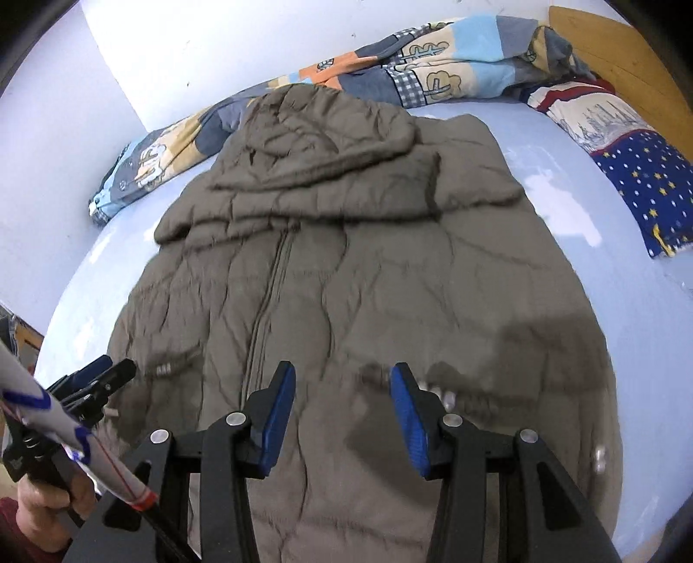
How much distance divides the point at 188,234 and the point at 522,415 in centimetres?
39.1

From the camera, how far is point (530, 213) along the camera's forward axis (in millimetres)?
199

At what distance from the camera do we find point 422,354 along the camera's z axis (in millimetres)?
162

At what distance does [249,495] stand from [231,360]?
0.11 metres

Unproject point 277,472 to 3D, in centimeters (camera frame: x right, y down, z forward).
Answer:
(-4.2, 11.4, 14.5)

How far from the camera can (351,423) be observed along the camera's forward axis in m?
0.15

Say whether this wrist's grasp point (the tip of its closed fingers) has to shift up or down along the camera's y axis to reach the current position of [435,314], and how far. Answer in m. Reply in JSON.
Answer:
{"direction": "up", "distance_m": 0.026}

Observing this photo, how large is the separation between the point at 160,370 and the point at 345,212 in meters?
0.24

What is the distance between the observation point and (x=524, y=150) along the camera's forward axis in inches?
11.91

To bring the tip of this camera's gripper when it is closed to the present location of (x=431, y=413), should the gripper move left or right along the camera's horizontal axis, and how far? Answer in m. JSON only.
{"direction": "right", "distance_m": 0.028}

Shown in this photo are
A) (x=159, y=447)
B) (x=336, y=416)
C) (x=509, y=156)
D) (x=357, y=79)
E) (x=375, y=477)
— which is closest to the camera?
(x=159, y=447)

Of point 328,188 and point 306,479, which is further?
point 328,188

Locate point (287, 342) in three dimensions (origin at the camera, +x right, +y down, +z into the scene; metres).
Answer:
(-0.040, 0.032, 0.193)

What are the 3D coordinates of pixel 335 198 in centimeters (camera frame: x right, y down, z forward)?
(-0.6, -9.1, 23.1)

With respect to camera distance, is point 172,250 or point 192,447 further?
point 172,250

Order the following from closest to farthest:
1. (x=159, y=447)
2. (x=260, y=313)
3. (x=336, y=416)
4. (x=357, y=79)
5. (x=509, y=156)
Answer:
(x=159, y=447) < (x=336, y=416) < (x=260, y=313) < (x=509, y=156) < (x=357, y=79)

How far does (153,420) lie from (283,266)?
0.678 ft

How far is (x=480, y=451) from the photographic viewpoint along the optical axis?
0.06 m

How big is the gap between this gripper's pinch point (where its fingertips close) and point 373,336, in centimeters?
5.5

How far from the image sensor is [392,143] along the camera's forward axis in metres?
0.23

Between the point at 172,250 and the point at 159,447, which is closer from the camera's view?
the point at 159,447

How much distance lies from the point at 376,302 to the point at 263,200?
0.16 metres

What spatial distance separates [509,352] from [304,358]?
13.9cm

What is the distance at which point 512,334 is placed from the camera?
14.9 centimetres

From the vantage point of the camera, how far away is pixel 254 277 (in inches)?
9.48

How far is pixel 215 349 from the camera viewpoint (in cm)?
20.7

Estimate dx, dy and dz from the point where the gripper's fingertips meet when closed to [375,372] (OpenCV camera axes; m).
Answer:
(0.020, 0.011, 0.036)
